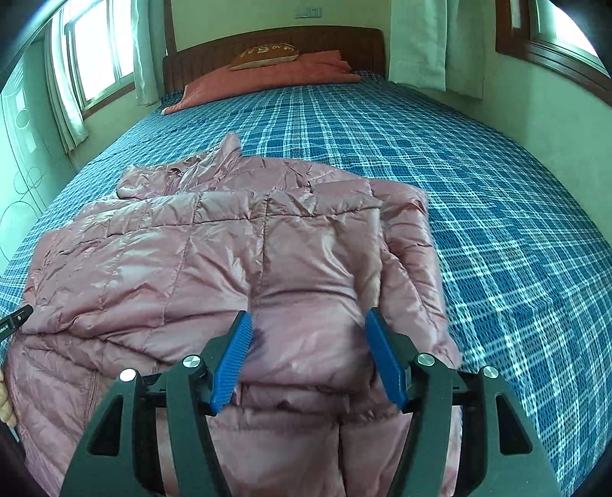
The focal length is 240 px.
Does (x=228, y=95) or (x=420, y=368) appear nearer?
(x=420, y=368)

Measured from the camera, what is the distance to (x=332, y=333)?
0.377 ft

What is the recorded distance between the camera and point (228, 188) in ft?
0.737

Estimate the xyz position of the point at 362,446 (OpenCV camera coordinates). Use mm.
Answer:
(24, 88, 80)

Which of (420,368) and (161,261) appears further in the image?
(161,261)

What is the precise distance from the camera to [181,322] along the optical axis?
123 millimetres

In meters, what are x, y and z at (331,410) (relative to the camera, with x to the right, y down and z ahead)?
(0.010, 0.074, 0.096)

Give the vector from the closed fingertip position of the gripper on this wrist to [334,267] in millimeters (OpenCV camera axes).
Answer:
(13, -30, 12)

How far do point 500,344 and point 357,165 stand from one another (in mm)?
247

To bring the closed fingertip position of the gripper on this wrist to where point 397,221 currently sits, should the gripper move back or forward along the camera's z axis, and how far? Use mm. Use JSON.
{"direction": "forward", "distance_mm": 35}

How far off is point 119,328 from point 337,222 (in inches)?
6.80

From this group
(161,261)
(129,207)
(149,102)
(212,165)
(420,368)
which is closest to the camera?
(420,368)

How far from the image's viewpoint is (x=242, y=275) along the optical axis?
0.465 feet

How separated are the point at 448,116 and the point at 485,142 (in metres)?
0.190

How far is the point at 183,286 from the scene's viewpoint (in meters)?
0.134

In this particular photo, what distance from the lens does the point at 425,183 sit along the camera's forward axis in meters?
0.246

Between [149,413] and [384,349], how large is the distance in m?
0.092

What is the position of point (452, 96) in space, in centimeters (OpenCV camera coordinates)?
(52.4, -58.9, 59.2)

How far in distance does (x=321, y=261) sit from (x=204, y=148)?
36.2 cm

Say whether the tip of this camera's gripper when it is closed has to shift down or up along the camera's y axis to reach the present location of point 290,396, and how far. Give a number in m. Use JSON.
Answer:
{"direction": "down", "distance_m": 0.032}

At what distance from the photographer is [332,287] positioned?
0.134 m

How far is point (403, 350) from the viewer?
0.080 metres

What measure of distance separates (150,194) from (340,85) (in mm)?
963

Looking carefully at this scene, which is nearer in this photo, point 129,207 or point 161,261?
point 161,261

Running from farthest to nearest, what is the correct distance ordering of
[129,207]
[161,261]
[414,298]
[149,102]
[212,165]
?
1. [149,102]
2. [212,165]
3. [129,207]
4. [161,261]
5. [414,298]

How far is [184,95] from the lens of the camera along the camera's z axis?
1029 mm

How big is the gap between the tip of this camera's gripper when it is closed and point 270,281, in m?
0.034
